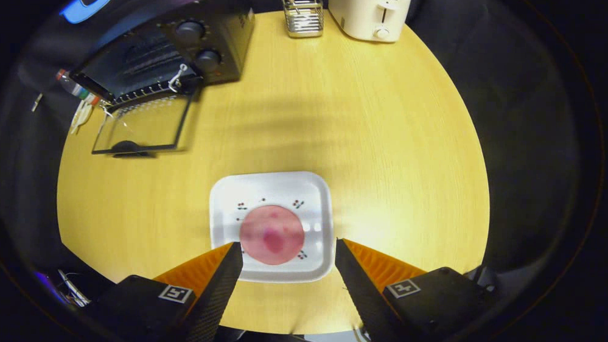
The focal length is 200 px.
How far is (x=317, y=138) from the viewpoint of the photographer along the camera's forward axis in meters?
0.270

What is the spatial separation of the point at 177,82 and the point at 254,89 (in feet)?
0.427

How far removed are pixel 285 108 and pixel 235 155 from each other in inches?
4.22

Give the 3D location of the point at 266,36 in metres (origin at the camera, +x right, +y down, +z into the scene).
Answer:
(-0.074, -0.329, 0.327)

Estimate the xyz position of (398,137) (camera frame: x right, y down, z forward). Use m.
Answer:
(0.138, -0.055, 0.265)

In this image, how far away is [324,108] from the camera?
278 mm

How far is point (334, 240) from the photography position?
243 millimetres

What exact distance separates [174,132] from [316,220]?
273 millimetres

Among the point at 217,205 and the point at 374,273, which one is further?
the point at 217,205

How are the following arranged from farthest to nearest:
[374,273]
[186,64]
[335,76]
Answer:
[335,76] → [186,64] → [374,273]

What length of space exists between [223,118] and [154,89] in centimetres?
14.9

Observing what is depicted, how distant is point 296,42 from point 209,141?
277 millimetres

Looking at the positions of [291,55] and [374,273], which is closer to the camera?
[374,273]

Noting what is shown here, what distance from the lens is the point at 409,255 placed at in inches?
9.14

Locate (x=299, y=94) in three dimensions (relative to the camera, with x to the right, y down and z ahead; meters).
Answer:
(-0.005, -0.135, 0.285)

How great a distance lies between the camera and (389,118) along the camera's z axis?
0.888 ft

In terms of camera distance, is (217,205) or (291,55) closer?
(217,205)

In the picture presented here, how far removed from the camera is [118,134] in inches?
11.09

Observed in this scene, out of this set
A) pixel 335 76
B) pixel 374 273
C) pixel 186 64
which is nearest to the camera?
pixel 374 273

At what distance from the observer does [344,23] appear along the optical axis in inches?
11.19

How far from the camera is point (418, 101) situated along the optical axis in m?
0.275

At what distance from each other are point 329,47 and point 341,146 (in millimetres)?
235

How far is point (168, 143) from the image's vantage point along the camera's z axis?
274mm
